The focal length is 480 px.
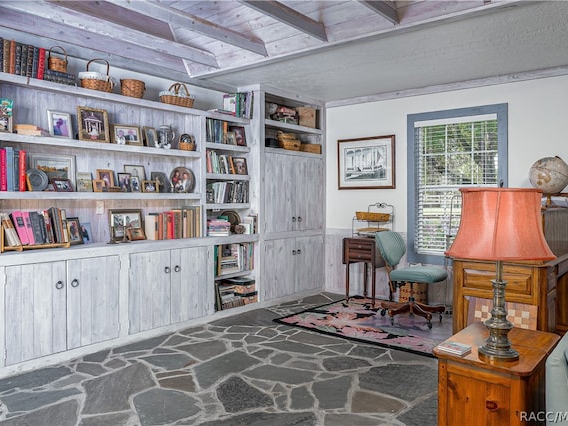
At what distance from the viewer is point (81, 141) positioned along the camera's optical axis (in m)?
3.99

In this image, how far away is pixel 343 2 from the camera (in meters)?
3.67

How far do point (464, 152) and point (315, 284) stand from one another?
2.48 m

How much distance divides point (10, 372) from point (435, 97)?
16.4 feet

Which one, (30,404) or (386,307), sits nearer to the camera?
(30,404)

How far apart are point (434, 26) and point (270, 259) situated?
123 inches

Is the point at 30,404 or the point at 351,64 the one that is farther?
the point at 351,64

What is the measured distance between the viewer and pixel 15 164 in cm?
363

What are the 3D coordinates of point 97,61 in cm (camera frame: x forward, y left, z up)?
(428, 167, 136)

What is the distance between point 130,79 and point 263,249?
236 centimetres

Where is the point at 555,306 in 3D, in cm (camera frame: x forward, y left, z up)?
(385, -217, -75)

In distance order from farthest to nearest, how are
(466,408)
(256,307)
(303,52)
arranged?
(256,307) → (303,52) → (466,408)

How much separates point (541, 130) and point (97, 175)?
4.41 meters

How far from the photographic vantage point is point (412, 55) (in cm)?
439

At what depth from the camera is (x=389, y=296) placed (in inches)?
234

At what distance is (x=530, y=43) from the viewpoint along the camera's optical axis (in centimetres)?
407

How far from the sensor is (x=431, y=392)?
3.18m

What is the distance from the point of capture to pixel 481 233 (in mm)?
1922

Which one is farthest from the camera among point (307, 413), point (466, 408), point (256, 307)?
point (256, 307)

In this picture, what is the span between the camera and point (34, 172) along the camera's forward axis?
12.4 ft

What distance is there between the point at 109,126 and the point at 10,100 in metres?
0.89

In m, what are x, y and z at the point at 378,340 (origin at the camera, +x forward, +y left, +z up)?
(4.28, -0.84, -1.13)

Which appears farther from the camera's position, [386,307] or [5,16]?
[386,307]
